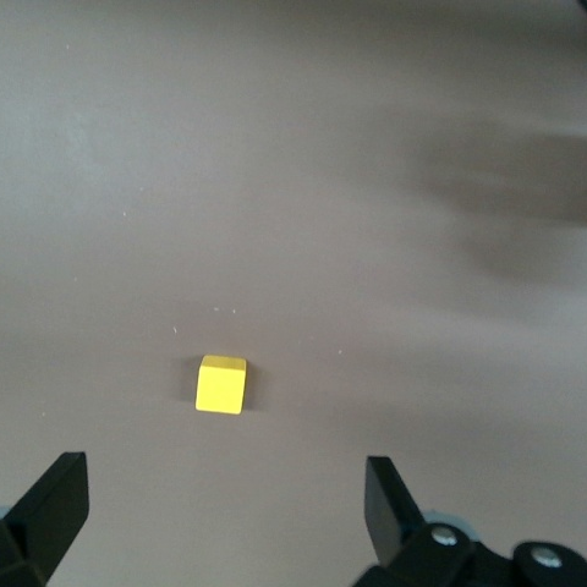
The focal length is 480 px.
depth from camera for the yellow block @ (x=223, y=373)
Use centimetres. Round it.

Maybe 50 cm.

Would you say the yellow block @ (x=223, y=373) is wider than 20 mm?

yes

